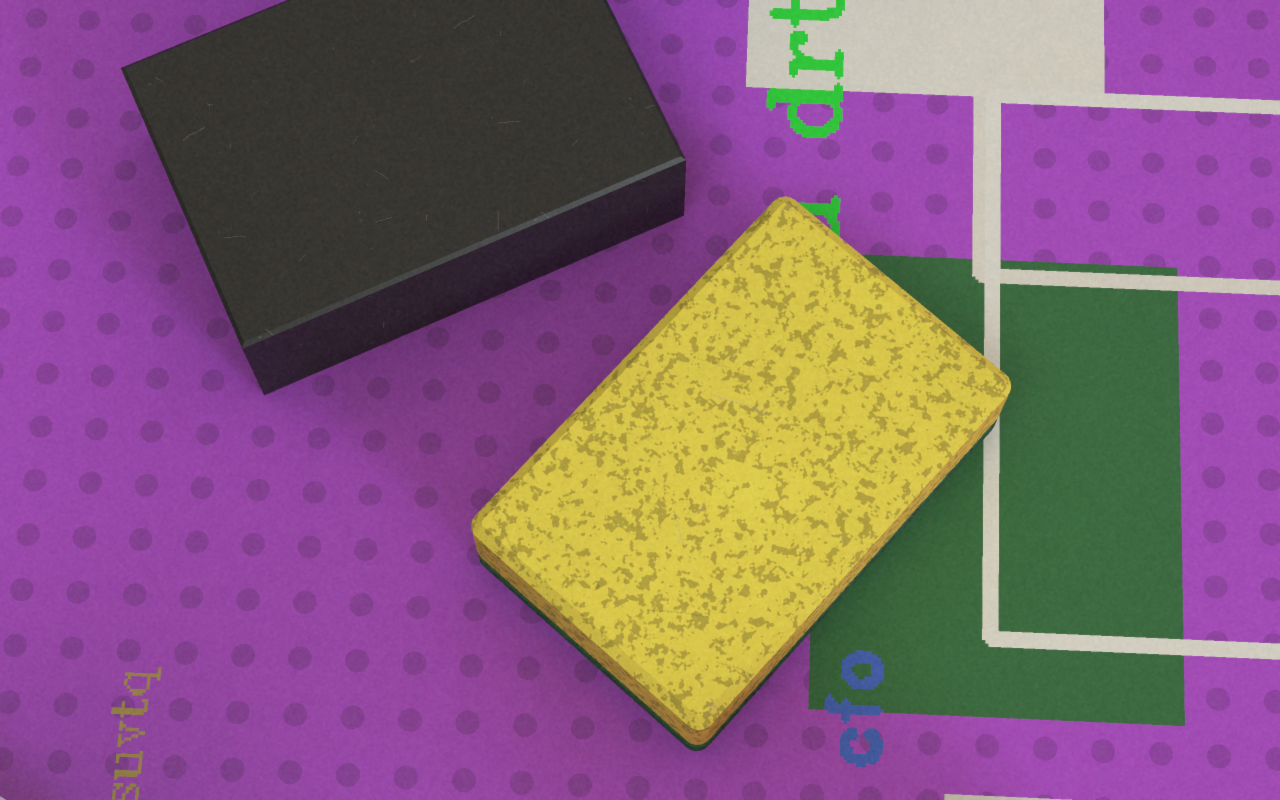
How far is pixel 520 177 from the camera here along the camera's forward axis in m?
0.478

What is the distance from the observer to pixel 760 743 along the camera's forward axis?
477 mm

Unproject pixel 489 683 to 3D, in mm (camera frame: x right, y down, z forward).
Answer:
(-28, 52, 481)

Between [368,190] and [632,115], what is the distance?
5.1 centimetres

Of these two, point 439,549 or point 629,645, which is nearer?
point 629,645

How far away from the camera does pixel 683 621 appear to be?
18.04 inches

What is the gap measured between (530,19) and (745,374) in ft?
0.260

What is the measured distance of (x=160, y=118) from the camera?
482 mm

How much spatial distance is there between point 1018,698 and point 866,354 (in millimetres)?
70

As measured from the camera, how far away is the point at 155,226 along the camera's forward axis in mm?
508

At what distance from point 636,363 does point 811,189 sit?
6.1 cm

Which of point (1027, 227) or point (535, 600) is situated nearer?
point (535, 600)

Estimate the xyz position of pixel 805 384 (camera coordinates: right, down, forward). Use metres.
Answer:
(0.030, -0.003, 0.471)

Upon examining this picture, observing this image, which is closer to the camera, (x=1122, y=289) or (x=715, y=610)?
(x=715, y=610)

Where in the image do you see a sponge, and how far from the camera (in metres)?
(739,471), 0.466 metres

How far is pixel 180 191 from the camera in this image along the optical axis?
0.478 m

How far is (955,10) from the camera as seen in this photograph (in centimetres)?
52.1

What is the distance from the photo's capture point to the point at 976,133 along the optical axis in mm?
513
